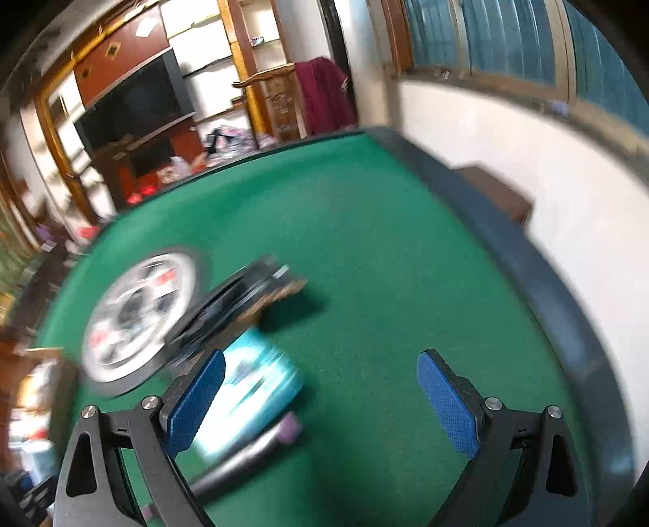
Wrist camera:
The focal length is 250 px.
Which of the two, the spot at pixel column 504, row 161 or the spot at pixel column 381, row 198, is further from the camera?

spot at pixel column 504, row 161

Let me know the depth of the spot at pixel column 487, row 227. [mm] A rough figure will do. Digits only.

208

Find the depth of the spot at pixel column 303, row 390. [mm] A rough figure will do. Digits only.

152

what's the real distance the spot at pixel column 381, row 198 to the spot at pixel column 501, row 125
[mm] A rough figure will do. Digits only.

973

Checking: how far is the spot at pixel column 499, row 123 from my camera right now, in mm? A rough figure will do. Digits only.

697

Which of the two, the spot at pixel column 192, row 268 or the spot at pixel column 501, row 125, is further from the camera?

spot at pixel column 501, row 125

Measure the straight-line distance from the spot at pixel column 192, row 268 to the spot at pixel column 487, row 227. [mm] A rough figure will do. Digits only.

329

